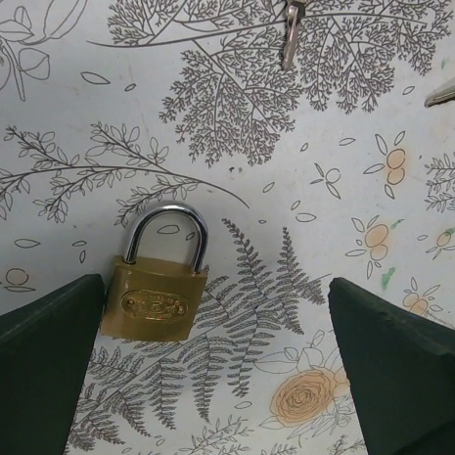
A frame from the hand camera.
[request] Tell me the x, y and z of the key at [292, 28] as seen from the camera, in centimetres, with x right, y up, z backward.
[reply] (2.6, 7.3, -13.3)
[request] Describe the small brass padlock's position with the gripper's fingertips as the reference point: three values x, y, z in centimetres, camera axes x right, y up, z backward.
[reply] (-2.3, -0.3, 0.4)
